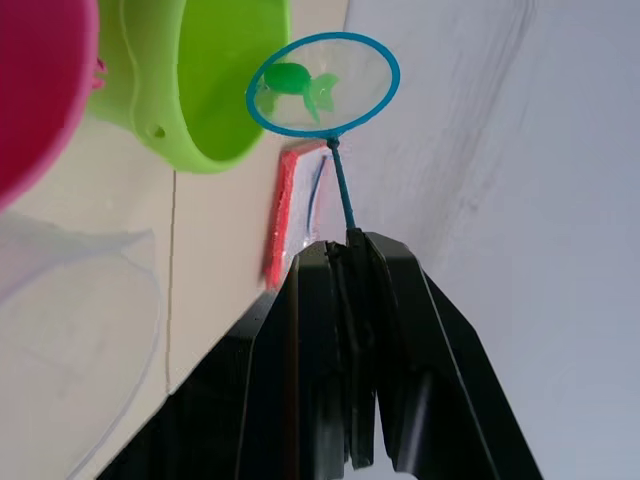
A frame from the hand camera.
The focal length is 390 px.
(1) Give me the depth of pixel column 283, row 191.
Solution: 0.512 m
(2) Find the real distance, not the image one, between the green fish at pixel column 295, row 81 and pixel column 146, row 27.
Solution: 0.068 m
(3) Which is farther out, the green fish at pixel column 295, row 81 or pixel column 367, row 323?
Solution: the green fish at pixel column 295, row 81
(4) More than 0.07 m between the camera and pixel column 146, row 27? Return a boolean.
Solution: true
